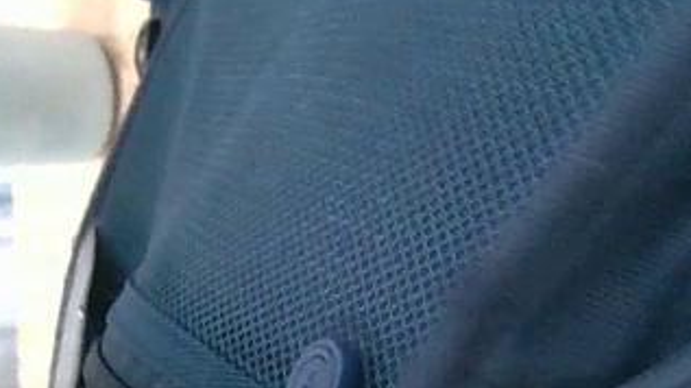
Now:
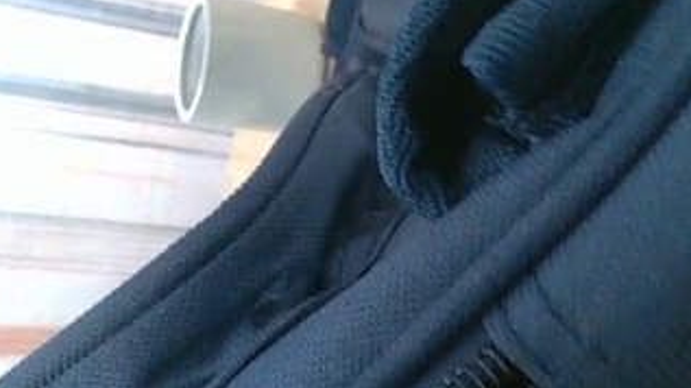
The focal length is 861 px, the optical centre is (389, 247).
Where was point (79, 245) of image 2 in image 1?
out of view
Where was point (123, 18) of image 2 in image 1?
out of view
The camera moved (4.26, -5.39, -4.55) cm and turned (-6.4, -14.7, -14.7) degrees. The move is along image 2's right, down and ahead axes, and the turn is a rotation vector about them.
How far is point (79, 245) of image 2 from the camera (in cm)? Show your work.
In image 1: out of view, so can't triangulate
Depth ≈ 73.3 cm
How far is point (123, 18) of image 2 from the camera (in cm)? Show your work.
In image 1: out of view, so can't triangulate
Depth ≈ 66.7 cm
